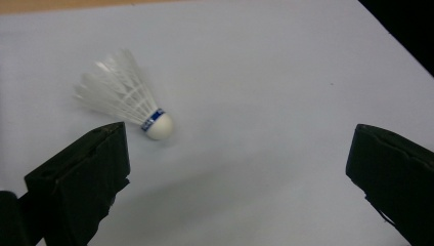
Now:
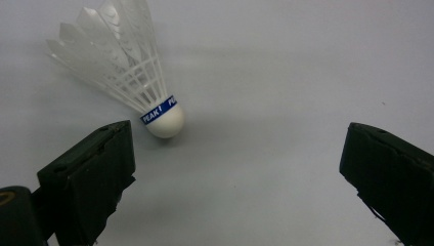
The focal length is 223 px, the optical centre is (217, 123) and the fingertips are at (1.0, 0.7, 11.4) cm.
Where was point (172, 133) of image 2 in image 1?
[165, 135]
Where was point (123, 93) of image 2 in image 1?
[127, 112]
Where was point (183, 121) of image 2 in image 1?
[172, 125]
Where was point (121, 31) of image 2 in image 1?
[118, 71]
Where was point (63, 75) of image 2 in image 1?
[84, 113]
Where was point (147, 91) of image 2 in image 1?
[142, 107]
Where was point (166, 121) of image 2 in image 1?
[159, 126]
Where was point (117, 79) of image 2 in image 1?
[121, 102]
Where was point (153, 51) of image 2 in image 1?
[141, 81]
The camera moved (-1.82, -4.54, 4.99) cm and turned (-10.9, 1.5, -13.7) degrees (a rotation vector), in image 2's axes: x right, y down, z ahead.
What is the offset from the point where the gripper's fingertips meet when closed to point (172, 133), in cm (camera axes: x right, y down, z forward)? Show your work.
Match in image 1: (165, 135)
Lens distortion: small
Without the rotation = (165, 135) rotated by (10.9, -1.5, 13.7) degrees = (162, 79)
Disparity in y = 79 − 133 = -54 px
Pixels from centre = 79 − 123 = -44 px
Depth = (focal length × move down − pixels from centre × move ahead) / disparity = (223 × (-4.54) − (-44) × 4.99) / (-54) = (-1012.42 − (-219.56)) / (-54) = -792.86 / (-54) = 14.7 cm
Right of the camera = (x − centre x) × depth / focal length = (172 − 217) × 14.7 / 223 = -3.0 cm
Down from the camera = (y − centre y) × depth / focal length = (133 − 123) × 14.7 / 223 = 0.7 cm
From the fingertips = (right, down, depth) − fingertips = (-3.0, 0.7, 14.7) − (1.0, 0.7, 11.4) = (-4.0, 0.0, 3.3) cm
Between the fingers? no
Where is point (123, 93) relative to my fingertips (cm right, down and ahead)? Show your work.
Match in image 1: (127, 112)
Lens distortion: small
Without the rotation = (127, 112) rotated by (10.9, -1.5, 13.7) degrees = (127, 45)
Disparity in y = 45 − 93 = -48 px
Pixels from centre = 45 − 123 = -78 px
Depth = (focal length × move down − pixels from centre × move ahead) / disparity = (223 × (-4.54) − (-78) × 4.99) / (-48) = (-1012.42 − (-389.22)) / (-48) = -623.2 / (-48) = 13.0 cm
Right of the camera = (x − centre x) × depth / focal length = (123 − 217) × 13.0 / 223 = -5.5 cm
Down from the camera = (y − centre y) × depth / focal length = (93 − 123) × 13.0 / 223 = -1.7 cm
From the fingertips = (right, down, depth) − fingertips = (-5.5, -1.7, 13.0) − (1.0, 0.7, 11.4) = (-6.5, -2.4, 1.6) cm
Between the fingers? no
